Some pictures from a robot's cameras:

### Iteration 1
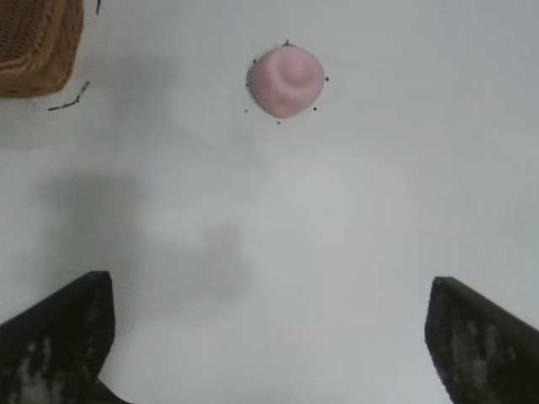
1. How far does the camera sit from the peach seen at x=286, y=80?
315 mm
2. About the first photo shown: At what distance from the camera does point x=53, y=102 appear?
358 mm
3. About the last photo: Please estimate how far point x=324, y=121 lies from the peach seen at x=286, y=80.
48 mm

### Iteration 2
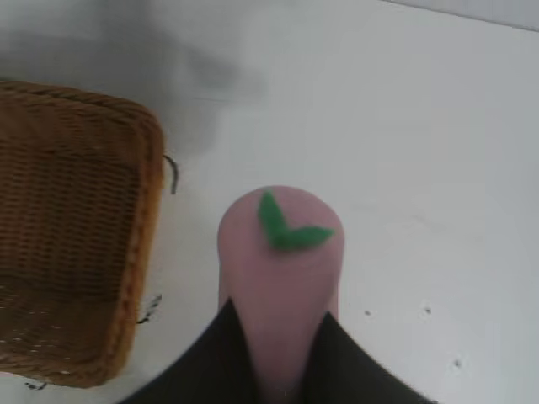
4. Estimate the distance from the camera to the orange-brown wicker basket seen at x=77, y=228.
328 mm
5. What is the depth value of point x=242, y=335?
85 mm
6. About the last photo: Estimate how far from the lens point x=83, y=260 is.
325 mm
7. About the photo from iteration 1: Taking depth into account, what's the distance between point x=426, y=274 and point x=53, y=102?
326 mm

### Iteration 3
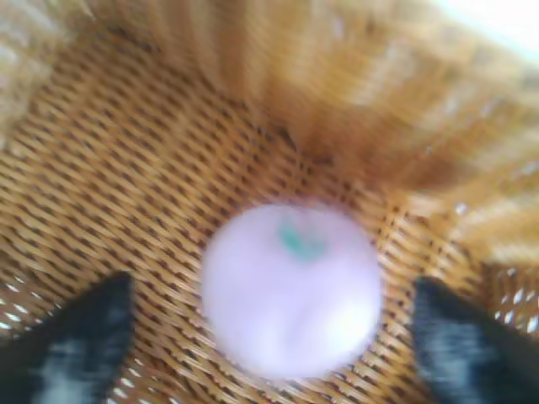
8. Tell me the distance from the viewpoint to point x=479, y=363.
86 mm
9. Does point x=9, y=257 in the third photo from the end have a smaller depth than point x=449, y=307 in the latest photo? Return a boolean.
false
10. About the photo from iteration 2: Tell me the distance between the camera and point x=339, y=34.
348 mm
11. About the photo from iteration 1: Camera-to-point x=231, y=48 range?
355 mm
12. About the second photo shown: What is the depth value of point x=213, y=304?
328 mm
